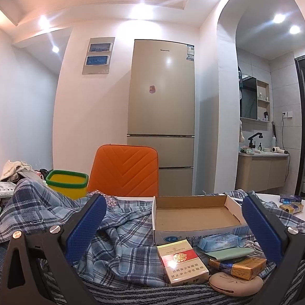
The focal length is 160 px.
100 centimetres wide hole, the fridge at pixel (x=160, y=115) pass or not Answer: yep
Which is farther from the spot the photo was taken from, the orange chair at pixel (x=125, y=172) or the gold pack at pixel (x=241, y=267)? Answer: the orange chair
